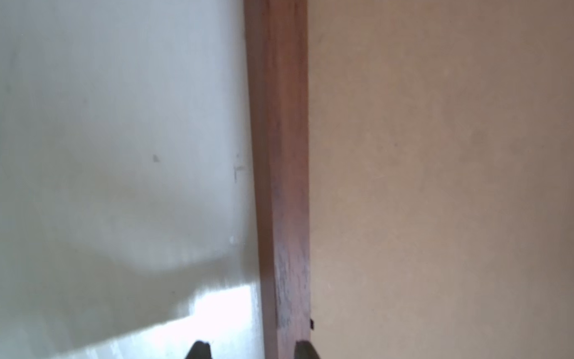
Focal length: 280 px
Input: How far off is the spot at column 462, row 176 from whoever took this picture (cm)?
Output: 15.5
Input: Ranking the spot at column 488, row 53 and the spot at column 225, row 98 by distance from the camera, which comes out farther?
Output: spot at column 488, row 53
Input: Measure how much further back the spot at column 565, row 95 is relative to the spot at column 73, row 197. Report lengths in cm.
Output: 10.7
